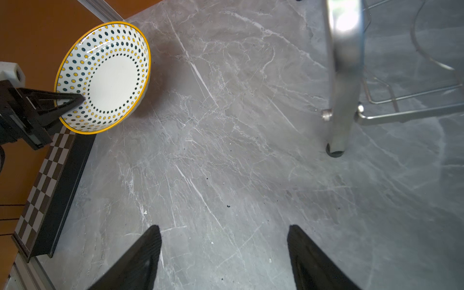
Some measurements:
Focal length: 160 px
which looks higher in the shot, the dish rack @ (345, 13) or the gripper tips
the dish rack @ (345, 13)
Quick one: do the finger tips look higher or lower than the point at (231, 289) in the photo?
higher
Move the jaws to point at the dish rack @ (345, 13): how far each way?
right by 4.7 centimetres, up by 10.1 centimetres
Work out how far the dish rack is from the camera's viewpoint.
6.5 centimetres
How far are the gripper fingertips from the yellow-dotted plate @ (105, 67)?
39.1 centimetres
